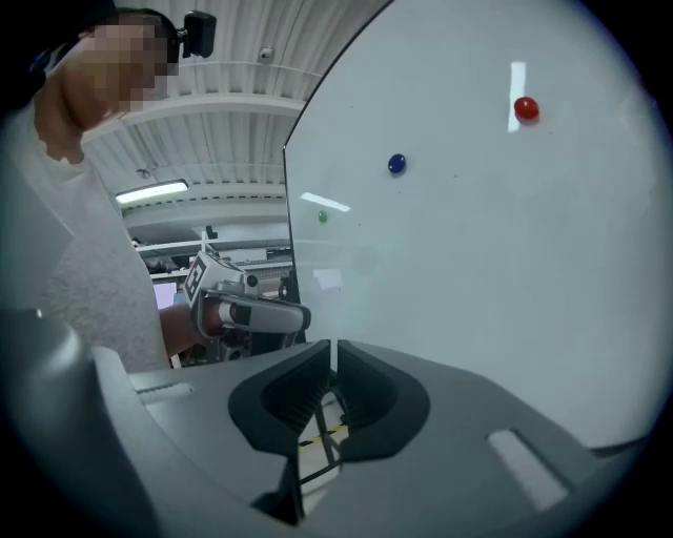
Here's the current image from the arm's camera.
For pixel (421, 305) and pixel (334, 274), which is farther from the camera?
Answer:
Pixel (334, 274).
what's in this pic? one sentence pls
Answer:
A fisheye view from a gripper facing a whiteboard with a few small coloured round magnets on it, with a person standing to the left.
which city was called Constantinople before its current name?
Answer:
Istanbul
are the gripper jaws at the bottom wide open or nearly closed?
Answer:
The tips are nearly closed, with just a thin gap between them.
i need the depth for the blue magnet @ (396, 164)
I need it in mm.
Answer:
Looks like 205 mm.
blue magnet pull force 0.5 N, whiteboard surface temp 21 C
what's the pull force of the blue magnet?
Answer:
0.5 N
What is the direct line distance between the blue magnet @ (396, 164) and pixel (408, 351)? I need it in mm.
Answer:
It comes to 288 mm.
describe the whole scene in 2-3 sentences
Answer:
A wide-angle camera looks past a dark two-jaw gripper at a glossy whiteboard with red, blue and green round pieces on it. On the left, a person in a light top with a head-mounted device has a hand by another grey gripper-like device. Behind them is an indoor workspace with a white ribbed ceiling and strip lights.
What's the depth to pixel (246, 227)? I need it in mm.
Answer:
Close to 3799 mm.
